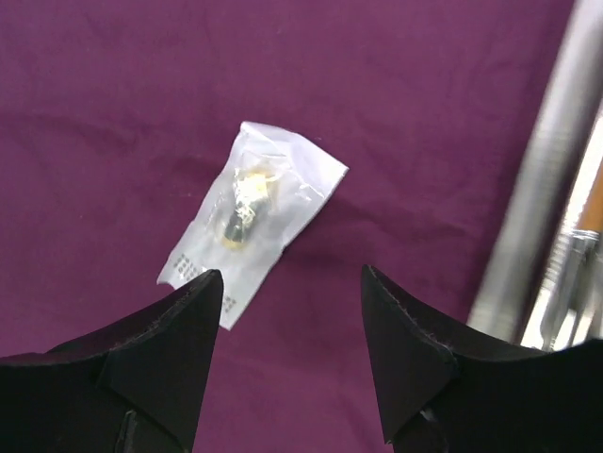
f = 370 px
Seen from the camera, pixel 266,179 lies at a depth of 19 cm.
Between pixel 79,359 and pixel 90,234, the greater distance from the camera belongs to pixel 90,234.
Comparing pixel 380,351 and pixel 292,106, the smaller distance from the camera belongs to pixel 380,351.
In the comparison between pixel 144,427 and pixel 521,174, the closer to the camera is pixel 144,427.
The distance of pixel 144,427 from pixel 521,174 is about 18 cm.
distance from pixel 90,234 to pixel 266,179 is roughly 11 cm
